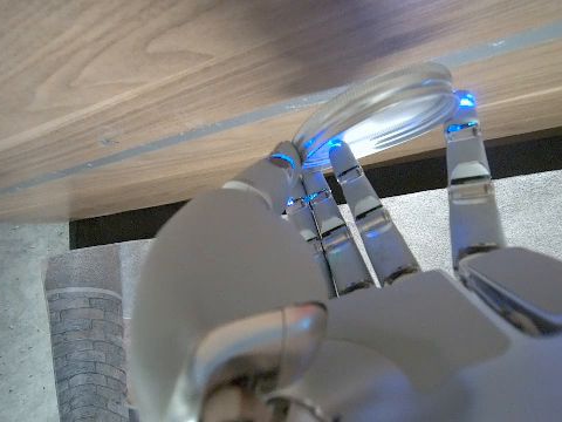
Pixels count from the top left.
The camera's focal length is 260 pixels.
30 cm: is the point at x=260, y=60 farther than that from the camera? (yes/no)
No

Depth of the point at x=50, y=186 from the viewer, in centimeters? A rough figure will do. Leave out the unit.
43

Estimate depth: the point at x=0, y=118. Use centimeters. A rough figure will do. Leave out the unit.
23

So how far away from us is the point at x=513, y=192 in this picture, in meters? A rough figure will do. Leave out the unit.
0.33

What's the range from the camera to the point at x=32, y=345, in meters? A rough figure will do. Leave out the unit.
0.71

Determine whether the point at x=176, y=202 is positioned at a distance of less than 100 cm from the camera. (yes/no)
Yes

